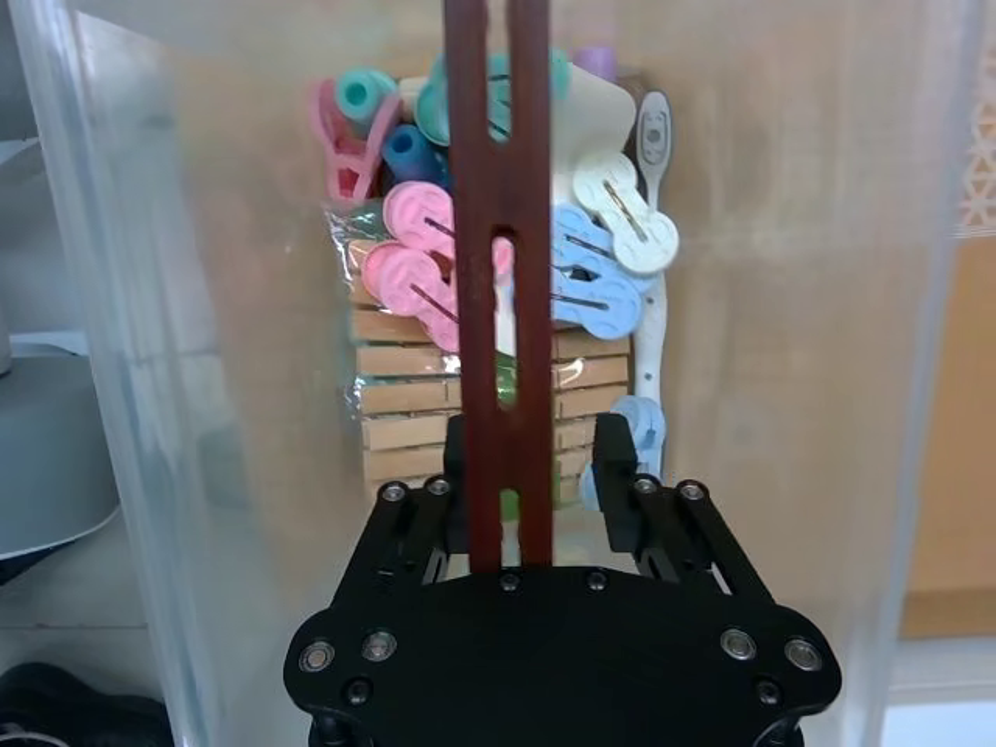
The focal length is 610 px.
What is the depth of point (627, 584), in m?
0.122
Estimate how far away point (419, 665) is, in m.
0.107
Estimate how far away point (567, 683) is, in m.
0.102
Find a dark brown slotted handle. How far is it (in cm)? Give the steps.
Location: (500, 178)
Opposite edges: (457, 286), (548, 285)
Apparent span = √((548 - 457)² + (286 - 285)²) = 91 px
Actual span ≈ 1.8 cm
Distance from the camera = focal length × actual span / apparent span = 610 × 1.8 / 91 = 12.1 cm
